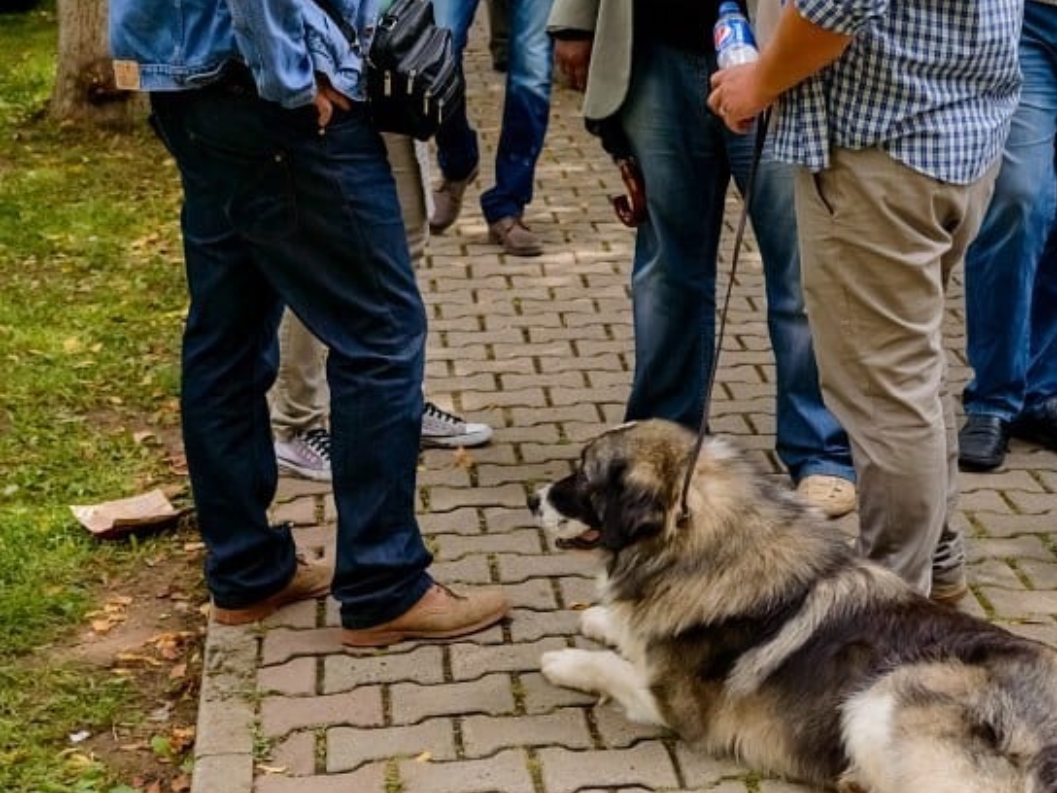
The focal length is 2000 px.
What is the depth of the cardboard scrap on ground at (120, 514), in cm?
565.8
